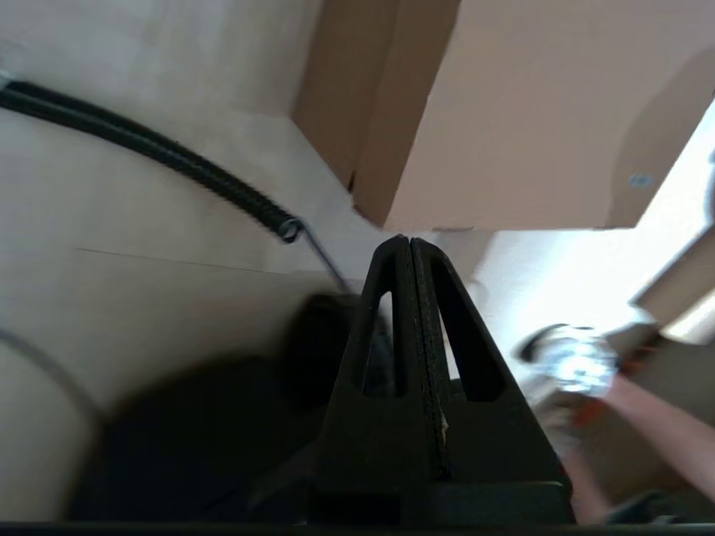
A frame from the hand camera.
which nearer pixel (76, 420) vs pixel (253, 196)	pixel (253, 196)
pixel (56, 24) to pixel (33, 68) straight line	1.3 inches
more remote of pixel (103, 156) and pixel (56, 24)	pixel (103, 156)
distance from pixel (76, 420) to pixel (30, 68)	15.8 inches
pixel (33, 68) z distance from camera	12.7 inches
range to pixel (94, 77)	13.5 inches
